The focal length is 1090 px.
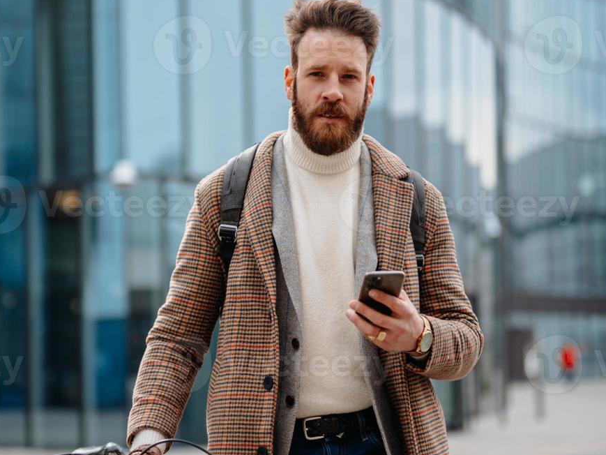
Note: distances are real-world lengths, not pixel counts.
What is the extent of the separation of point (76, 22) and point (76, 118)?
1.46 m

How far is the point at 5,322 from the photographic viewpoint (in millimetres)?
16191

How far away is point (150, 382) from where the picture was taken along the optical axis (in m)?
2.64

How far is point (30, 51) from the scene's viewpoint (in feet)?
53.7

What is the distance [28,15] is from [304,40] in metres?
14.7

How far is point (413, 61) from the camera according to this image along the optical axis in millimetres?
19421

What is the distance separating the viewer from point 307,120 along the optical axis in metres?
2.69

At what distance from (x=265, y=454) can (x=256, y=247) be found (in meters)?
0.50

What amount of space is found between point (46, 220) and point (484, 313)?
9593 millimetres

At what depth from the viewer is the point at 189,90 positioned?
15954 mm

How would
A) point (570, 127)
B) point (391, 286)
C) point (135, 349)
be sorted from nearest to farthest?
point (391, 286)
point (135, 349)
point (570, 127)

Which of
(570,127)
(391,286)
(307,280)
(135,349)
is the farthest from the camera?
(570,127)

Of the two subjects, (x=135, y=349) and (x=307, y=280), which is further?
(x=135, y=349)

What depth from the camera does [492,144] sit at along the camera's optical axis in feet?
78.0

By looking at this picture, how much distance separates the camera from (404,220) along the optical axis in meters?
2.74

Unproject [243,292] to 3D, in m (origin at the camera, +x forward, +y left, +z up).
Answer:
(2.65, 0.15, -0.16)

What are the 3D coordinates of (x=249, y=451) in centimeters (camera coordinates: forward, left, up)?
(255, 13, -53)

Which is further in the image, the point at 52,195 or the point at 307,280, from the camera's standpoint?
the point at 52,195

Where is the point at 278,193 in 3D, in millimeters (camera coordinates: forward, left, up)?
(2777, 63, 86)

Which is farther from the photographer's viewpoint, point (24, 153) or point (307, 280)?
point (24, 153)

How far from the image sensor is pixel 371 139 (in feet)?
9.70

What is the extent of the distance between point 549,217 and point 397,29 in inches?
1086

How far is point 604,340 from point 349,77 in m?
45.9
